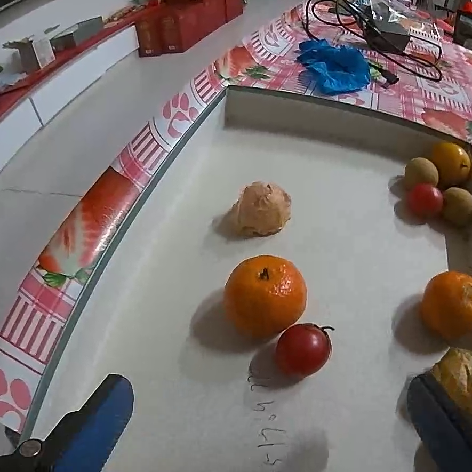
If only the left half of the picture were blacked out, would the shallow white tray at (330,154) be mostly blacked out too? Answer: No.
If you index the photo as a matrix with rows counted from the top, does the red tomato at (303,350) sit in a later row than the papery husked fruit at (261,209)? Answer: Yes.
